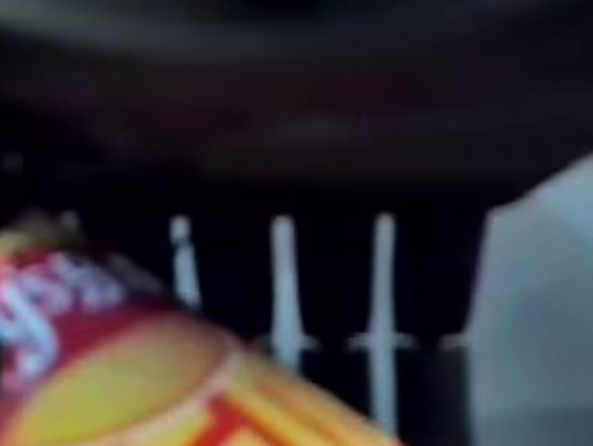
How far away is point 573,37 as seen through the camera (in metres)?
0.055

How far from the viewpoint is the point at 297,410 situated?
3.17 inches

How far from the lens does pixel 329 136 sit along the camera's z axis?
0.065 metres

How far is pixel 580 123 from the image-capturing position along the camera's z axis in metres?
0.063

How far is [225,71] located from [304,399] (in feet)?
0.140

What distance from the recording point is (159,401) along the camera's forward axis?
0.254ft

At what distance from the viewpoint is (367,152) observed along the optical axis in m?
0.069

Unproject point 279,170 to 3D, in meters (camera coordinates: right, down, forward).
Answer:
(-0.002, -0.005, 0.076)

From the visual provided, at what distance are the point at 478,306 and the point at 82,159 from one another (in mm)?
168

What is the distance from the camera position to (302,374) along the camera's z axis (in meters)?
0.126

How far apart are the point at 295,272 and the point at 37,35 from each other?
0.081m

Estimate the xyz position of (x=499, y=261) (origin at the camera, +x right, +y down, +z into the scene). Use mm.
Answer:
(65, 12, 218)

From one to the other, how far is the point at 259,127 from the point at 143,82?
0.011 meters

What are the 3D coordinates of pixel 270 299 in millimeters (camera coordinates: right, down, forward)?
(-5, 14, 126)

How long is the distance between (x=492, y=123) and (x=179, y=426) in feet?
0.151

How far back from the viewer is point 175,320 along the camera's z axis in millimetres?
86

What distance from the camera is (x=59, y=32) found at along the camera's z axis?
0.054m

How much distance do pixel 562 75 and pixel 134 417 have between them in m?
0.055
